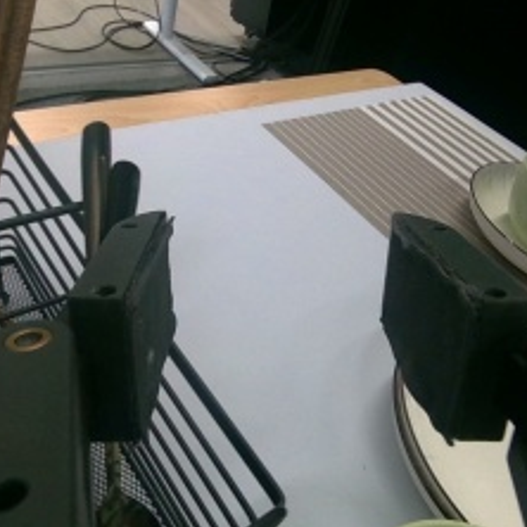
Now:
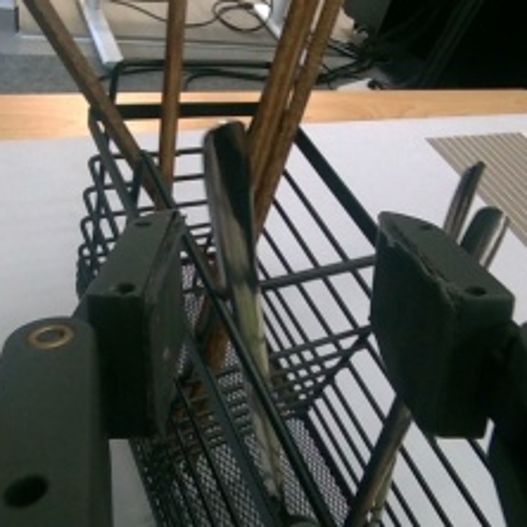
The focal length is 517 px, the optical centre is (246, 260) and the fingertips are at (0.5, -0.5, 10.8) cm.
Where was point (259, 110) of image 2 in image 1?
out of view
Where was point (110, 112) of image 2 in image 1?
out of view
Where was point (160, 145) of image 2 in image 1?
out of view
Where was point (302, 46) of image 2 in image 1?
[4, 44]
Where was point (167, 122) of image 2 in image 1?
out of view
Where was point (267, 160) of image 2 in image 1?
out of view
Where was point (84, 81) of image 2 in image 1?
out of view
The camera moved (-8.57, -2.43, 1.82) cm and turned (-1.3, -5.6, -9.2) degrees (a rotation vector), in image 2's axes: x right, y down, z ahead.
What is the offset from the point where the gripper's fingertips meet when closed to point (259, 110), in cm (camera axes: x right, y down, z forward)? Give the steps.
Same point in image 1: out of view, so can't triangulate
Depth ≈ 19.6 cm
Right of the camera = (x - centre x) * depth / focal length = (259 - 246) * 19.6 / 517 = 0.5 cm
Down from the camera = (y - centre y) * depth / focal length = (110 - 260) * 19.6 / 517 = -5.7 cm
From the fingertips = (right, down, depth) - fingertips = (0.5, -5.7, 19.6) - (0.5, -0.5, 10.8) = (0.0, -5.2, 8.8) cm
Between the fingers? no
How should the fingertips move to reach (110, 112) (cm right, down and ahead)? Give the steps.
Same point in image 1: out of view, so can't triangulate
Depth ≈ 17.5 cm
Right of the camera = (x - centre x) * depth / focal length = (110 - 246) * 17.5 / 517 = -4.6 cm
Down from the camera = (y - centre y) * depth / focal length = (112 - 260) * 17.5 / 517 = -5.0 cm
From the fingertips = (right, down, depth) - fingertips = (-4.6, -5.0, 17.5) - (0.5, -0.5, 10.8) = (-5.1, -4.5, 6.7) cm
Between the fingers? no
